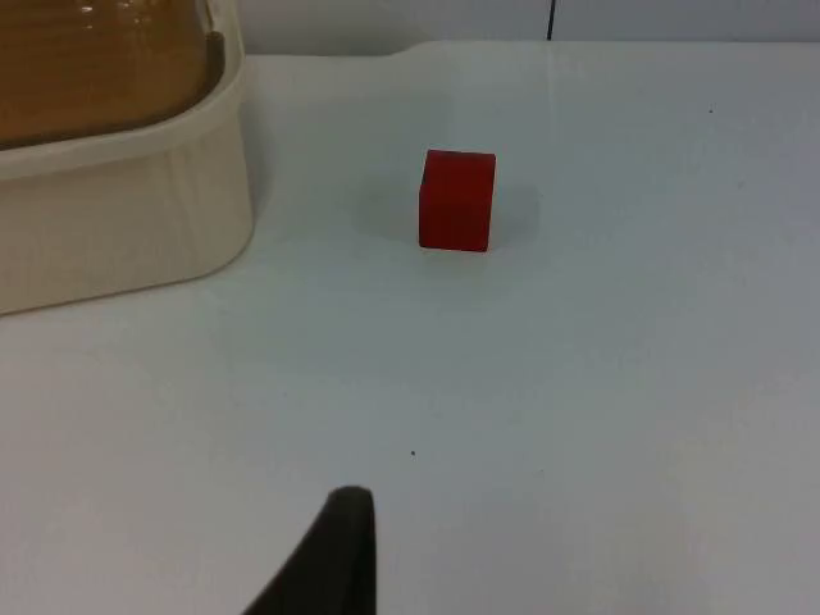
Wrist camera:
| the red block z-depth | 51cm |
| width across the red block | 5cm |
| longest side of the red block | 7cm |
| the box distance to camera | 47cm |
| Euclidean the box near (122, 218)–the red block near (458, 200) | 21cm |
